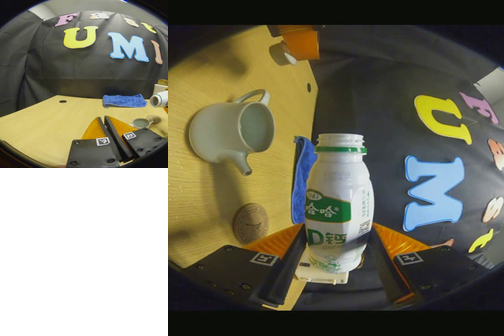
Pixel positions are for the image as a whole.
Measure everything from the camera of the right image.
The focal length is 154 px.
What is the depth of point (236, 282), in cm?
4.6
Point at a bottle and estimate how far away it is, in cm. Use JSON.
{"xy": [338, 205], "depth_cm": 10.2}
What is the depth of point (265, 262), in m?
0.069
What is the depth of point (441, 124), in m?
0.490
